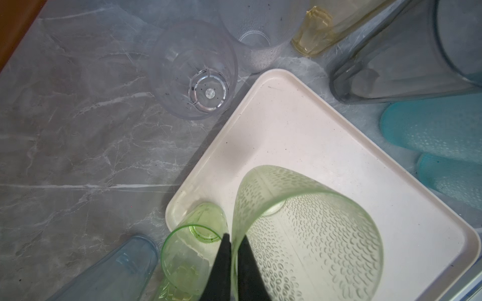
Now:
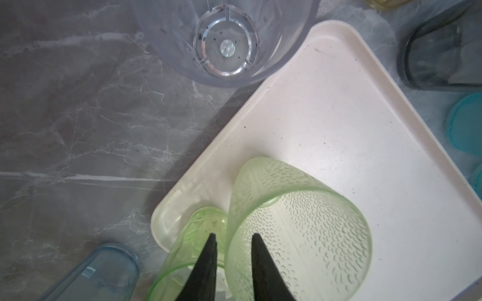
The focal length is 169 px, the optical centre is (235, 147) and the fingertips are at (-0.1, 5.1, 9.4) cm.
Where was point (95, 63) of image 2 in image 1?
[130, 111]
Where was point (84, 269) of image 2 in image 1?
[118, 256]
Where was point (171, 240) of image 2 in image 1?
[180, 230]
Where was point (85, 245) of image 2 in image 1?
[120, 237]
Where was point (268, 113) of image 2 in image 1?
[242, 131]
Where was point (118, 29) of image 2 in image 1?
[144, 90]
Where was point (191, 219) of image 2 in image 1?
[194, 212]
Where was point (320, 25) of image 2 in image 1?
[267, 72]
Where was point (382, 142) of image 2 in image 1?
[331, 145]
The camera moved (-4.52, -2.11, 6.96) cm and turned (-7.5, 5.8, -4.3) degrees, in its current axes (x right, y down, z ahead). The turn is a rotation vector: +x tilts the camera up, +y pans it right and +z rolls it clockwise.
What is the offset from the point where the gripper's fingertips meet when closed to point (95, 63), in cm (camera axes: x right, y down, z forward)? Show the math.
In image 1: (130, 111)
Lens distortion: small, but non-square pixels can throw off triangulation
Estimated depth ≈ 15.6 cm
Right of the camera ≈ -12.9 cm
Down from the camera ≈ -7.2 cm
From the fingertips = (right, down, depth) − fingertips = (-12.9, -7.2, 15.6) − (-0.1, 5.1, 9.4) = (-12.8, -12.3, 6.2) cm
Between the fingers? no
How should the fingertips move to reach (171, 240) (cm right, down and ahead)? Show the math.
In image 1: (180, 230)
Lens distortion: small
Corrected for the turn = (180, 230) rotated by (7.5, -5.8, 4.3) degrees = (159, 202)
Shift in y = 202 − 240 = -38 px
Pixels from centre = 202 − 147 = 55 px
Depth = (focal length × move down − pixels from centre × move ahead) / shift = (169 × (-2.11) − 55 × 6.96) / (-38) = (-356.59 − 382.8) / (-38) = -739.39 / (-38) = 19.5 cm
Right of the camera ≈ -7.3 cm
Down from the camera ≈ 10.0 cm
From the fingertips = (right, down, depth) − fingertips = (-7.3, 10.0, 19.5) − (-0.1, 5.1, 9.4) = (-7.2, 4.9, 10.1) cm
Between the fingers? no
